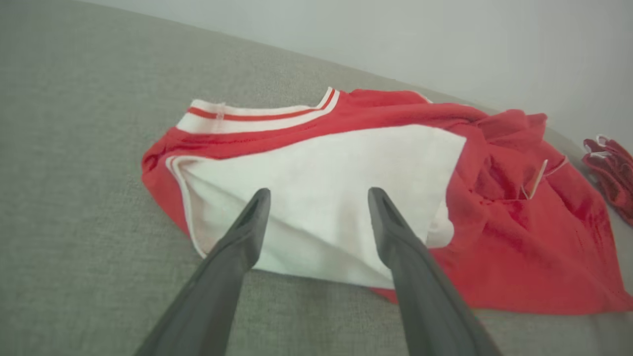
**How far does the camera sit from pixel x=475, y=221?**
0.170 meters.

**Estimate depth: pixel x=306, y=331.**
0.126 meters.

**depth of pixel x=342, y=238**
0.132 meters.

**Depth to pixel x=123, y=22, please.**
0.251 meters.

